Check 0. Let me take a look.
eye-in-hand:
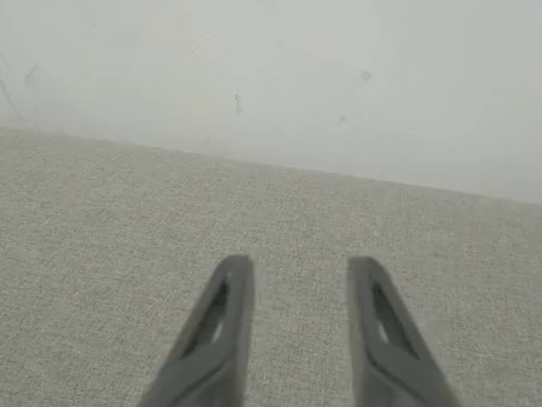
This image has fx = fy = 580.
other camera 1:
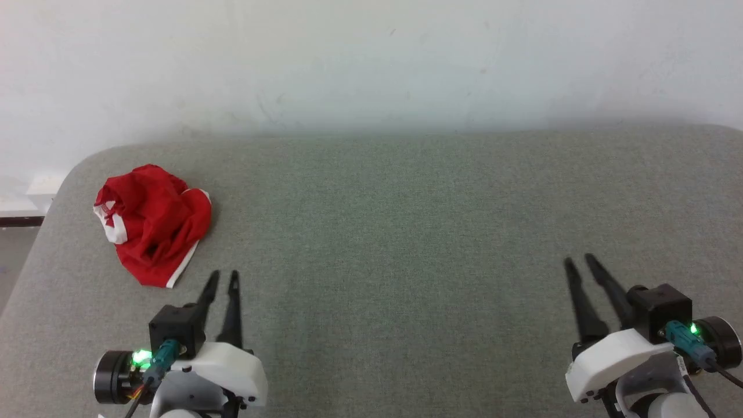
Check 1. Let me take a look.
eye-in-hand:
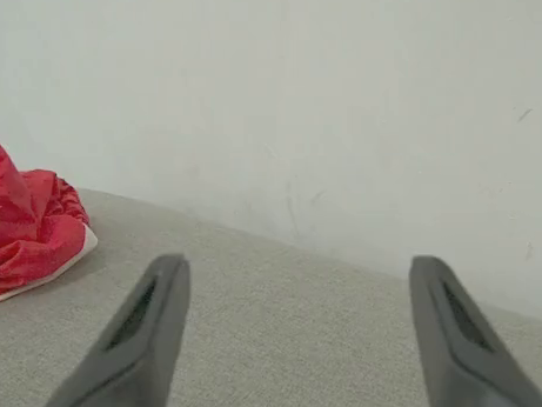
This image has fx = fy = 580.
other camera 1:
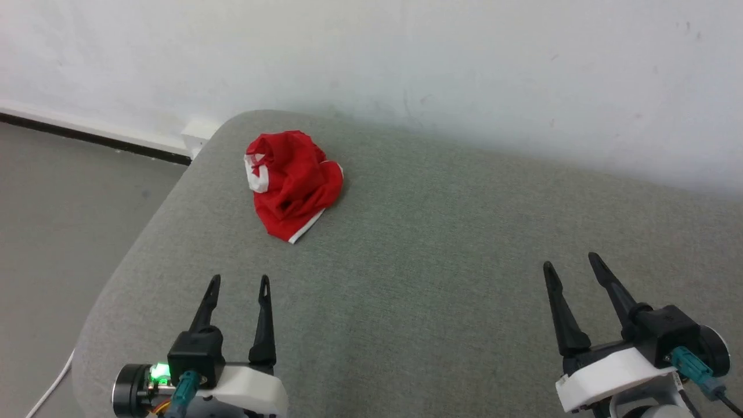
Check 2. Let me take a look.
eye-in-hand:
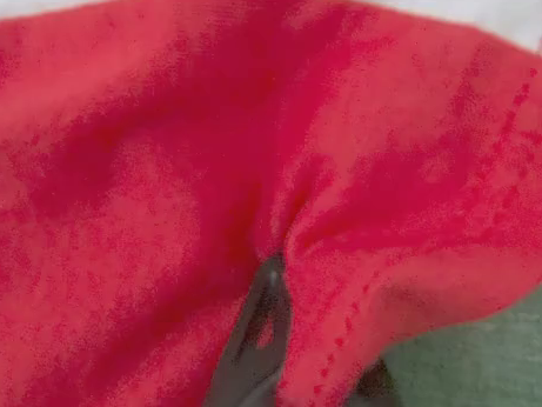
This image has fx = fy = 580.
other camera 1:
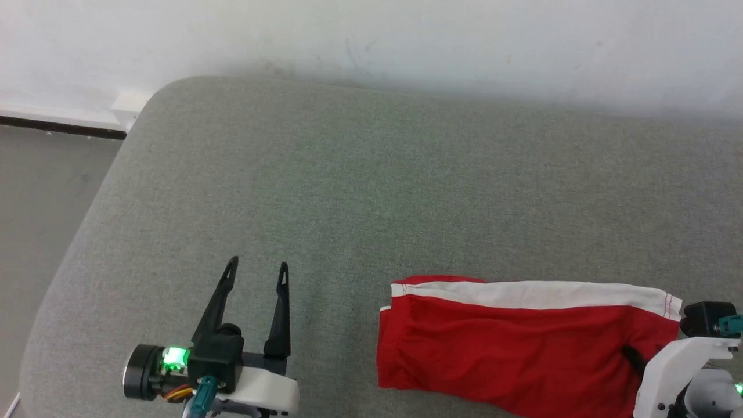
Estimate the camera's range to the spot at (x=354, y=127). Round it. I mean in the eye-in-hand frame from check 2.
Roughly 9 centimeters
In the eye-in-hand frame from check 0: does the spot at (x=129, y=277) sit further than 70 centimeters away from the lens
No
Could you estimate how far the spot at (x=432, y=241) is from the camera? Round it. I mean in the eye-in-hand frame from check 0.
Roughly 37 centimeters
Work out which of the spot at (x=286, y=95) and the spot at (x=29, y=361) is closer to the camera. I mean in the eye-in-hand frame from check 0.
The spot at (x=29, y=361)
